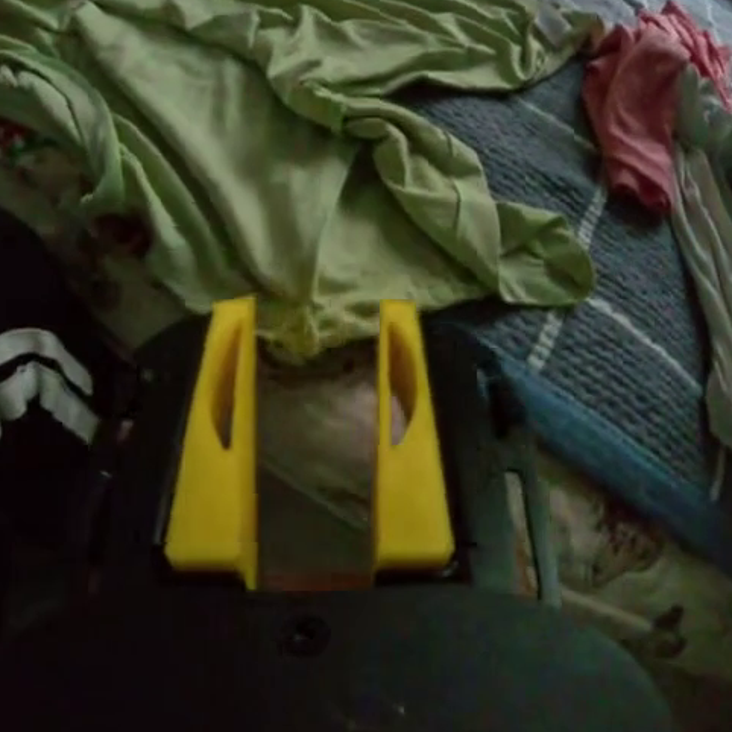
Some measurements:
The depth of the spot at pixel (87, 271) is 0.272 meters.
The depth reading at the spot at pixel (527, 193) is 0.356 meters.
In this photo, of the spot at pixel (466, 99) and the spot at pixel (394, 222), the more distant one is the spot at pixel (466, 99).
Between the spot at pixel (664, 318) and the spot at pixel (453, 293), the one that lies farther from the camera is the spot at pixel (664, 318).
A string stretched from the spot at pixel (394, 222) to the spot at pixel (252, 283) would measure 0.114 meters.
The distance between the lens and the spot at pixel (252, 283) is 0.277 meters.
